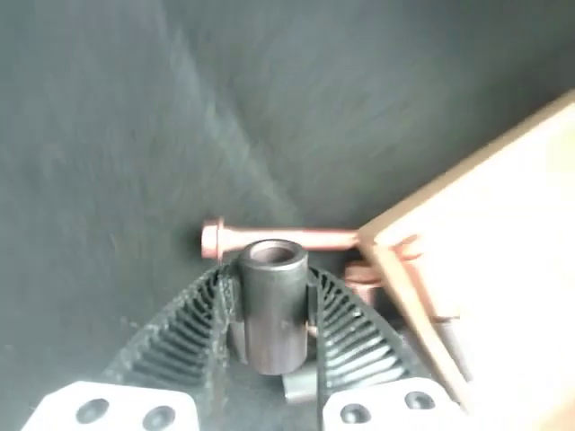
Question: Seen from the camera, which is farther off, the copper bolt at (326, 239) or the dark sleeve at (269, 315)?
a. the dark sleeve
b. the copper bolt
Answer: b.

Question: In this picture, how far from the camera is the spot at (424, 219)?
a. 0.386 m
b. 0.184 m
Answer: b.

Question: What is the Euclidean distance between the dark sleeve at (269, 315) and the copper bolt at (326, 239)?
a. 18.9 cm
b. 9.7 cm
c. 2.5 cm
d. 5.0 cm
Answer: b.

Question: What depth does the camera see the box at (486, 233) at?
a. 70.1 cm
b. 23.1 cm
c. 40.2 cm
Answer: b.

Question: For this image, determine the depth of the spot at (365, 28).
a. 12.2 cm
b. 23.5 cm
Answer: b.

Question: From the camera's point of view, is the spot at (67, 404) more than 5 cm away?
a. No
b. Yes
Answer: b.

